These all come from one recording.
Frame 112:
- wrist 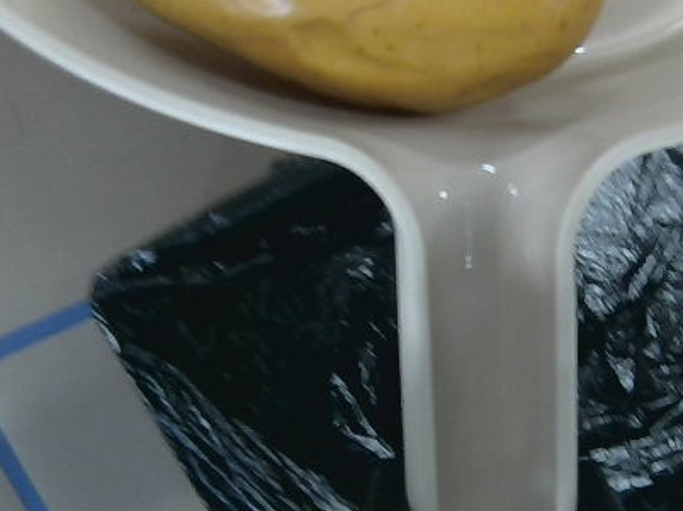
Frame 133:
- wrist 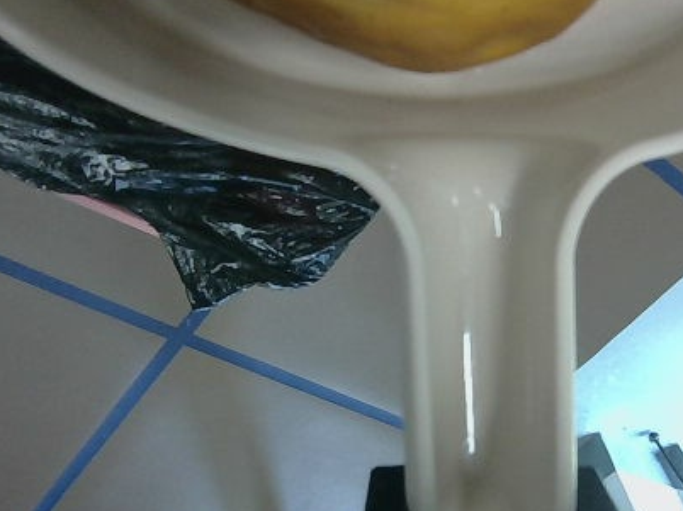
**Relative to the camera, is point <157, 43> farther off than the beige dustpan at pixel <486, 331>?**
Yes.

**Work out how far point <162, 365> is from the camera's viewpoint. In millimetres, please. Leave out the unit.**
475

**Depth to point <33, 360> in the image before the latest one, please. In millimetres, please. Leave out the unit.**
414

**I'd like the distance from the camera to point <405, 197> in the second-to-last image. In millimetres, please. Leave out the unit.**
132

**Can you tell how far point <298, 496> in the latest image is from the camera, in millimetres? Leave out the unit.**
566

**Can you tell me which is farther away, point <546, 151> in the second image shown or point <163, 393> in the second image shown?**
point <163, 393> in the second image shown

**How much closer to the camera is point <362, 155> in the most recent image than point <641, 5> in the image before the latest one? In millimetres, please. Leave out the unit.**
40

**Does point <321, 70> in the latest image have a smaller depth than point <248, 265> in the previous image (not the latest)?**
Yes.

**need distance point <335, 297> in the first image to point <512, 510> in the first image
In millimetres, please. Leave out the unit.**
188

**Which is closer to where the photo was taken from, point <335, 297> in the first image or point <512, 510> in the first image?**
point <512, 510> in the first image

